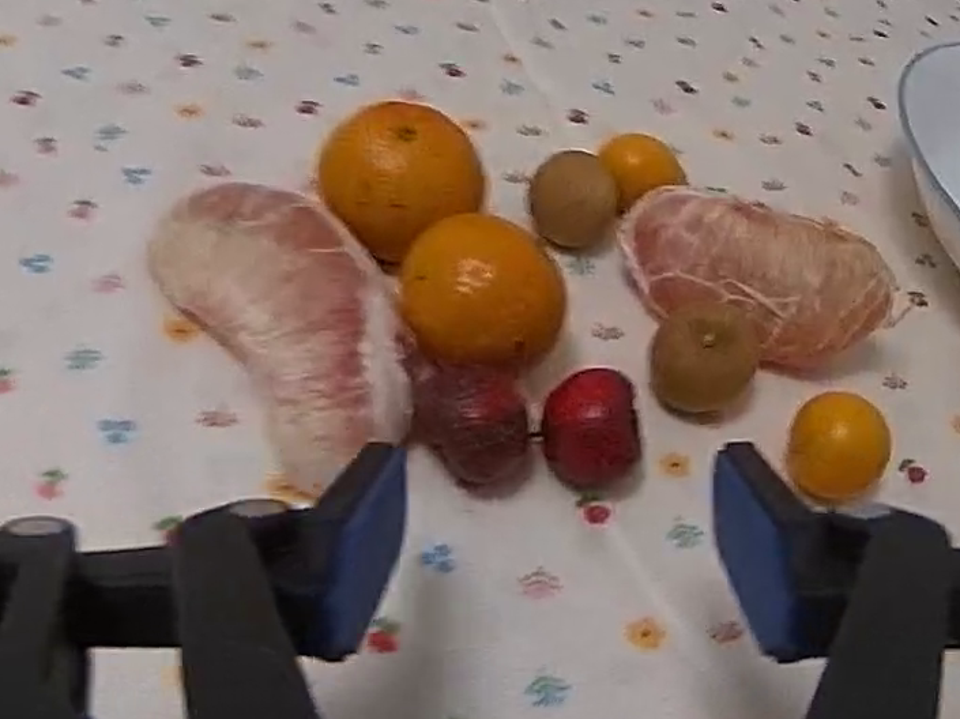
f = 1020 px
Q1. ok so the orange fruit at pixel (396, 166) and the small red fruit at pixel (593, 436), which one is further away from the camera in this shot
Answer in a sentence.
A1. From the camera's viewpoint, the farther of the orange fruit at pixel (396, 166) and the small red fruit at pixel (593, 436) is the orange fruit.

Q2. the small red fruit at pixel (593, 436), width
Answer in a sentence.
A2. The small red fruit at pixel (593, 436) is approximately 0.021 m in width.

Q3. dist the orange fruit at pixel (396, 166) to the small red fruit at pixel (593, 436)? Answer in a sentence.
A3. The distance separating the orange fruit at pixel (396, 166) and the small red fruit at pixel (593, 436) is roughly 0.082 m.

